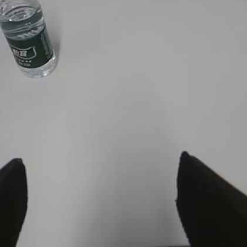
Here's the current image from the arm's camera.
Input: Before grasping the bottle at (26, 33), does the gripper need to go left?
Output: Yep.
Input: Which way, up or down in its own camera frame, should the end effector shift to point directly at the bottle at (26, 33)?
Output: up
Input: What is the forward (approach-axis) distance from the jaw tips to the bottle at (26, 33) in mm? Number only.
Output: 286
